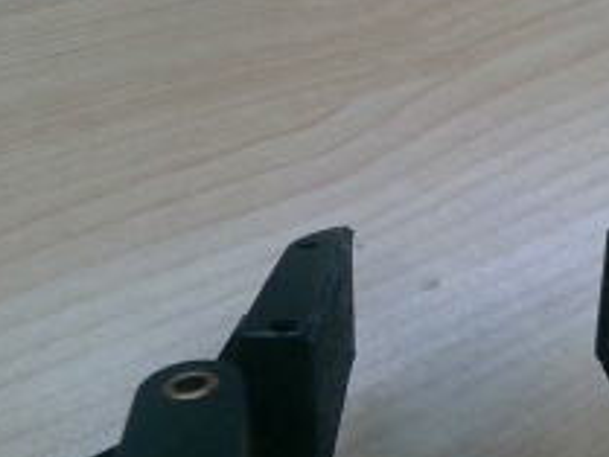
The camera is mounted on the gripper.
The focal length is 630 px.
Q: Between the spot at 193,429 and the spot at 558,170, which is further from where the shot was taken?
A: The spot at 558,170 is farther.
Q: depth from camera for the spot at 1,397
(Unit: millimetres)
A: Around 132 mm.
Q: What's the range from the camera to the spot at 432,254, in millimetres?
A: I'd say 138 mm.
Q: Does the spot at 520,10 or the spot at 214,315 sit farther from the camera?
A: My answer is the spot at 520,10.
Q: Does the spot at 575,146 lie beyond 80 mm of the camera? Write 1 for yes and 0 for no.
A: 1
